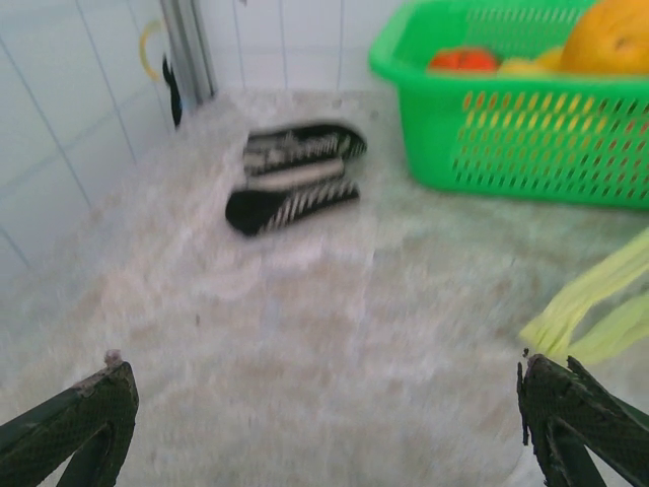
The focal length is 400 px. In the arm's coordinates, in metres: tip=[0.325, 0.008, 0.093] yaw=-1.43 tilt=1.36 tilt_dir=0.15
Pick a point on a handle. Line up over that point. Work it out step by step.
Handle: at (591, 288)
Spot straight below the gripper: below the picture
Error right in the picture ~ 0.116 m
Error up in the picture ~ 0.071 m
Picture right, in the arm's axes = (cos(yaw), sin(yaw)) = (cos(-1.43), sin(-1.43)) = (0.140, -0.990)
Picture up, in the arm's axes = (-sin(yaw), cos(yaw)) = (0.990, 0.140)
Move = error right * picture right + error up * picture up = 0.116 * (0.140, -0.990) + 0.071 * (0.990, 0.140) = (0.087, -0.105) m
Goal = tip + move = (0.325, 0.008) + (0.087, -0.105) = (0.412, -0.097) m
Length of the move = sqrt(0.087**2 + (-0.105)**2) = 0.136 m
Lined up before moving (within 0.02 m)? 0.136 >= 0.02, so no
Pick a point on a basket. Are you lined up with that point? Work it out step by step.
Basket: at (527, 133)
Spot straight below the gripper: below the picture
Error right in the picture ~ 0.123 m
Error up in the picture ~ 0.178 m
Picture right, in the arm's axes = (cos(yaw), sin(yaw)) = (cos(-1.43), sin(-1.43)) = (0.140, -0.990)
Picture up, in the arm's axes = (-sin(yaw), cos(yaw)) = (0.990, 0.140)
Move = error right * picture right + error up * picture up = 0.123 * (0.140, -0.990) + 0.178 * (0.990, 0.140) = (0.193, -0.097) m
Goal = tip + move = (0.325, 0.008) + (0.193, -0.097) = (0.518, -0.089) m
Length of the move = sqrt(0.193**2 + (-0.097)**2) = 0.216 m
Lined up (within 0.02 m)? 0.216 >= 0.02, so no
